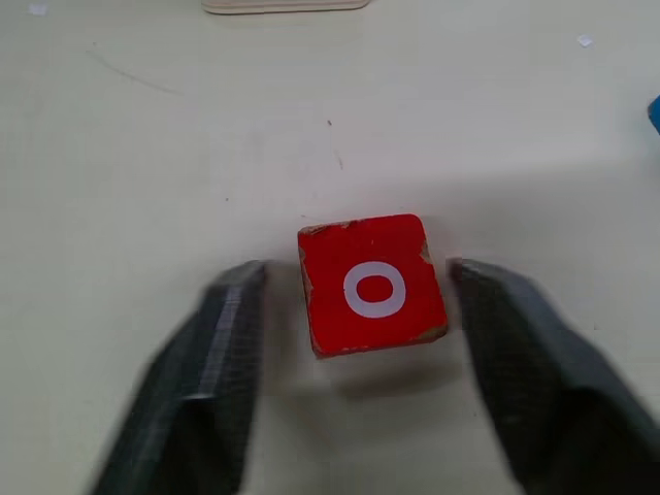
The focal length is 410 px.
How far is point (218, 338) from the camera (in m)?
0.072
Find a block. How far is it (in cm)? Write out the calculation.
Pixel: (372, 289)
Edges: (305, 293), (435, 275)
Span in the image = √((435 − 305)² + (293 − 275)²) = 131 px
True span ≈ 3.0 cm
Depth = focal length × true span ÷ span in the image = 410 × 3.0 ÷ 131 = 9.4 cm
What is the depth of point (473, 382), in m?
0.090
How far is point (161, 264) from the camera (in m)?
0.100
